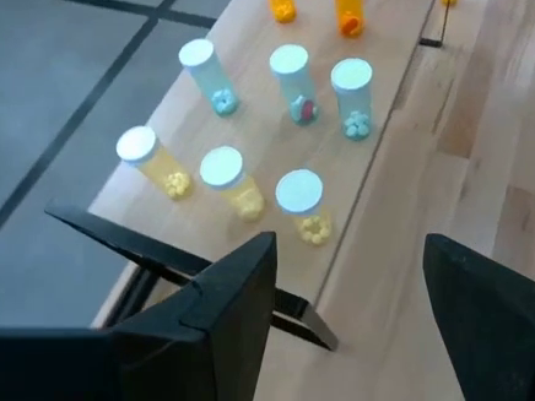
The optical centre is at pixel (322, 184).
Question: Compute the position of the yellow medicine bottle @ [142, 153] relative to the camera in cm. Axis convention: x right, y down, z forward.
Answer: [-11.3, -1.9, 25.0]

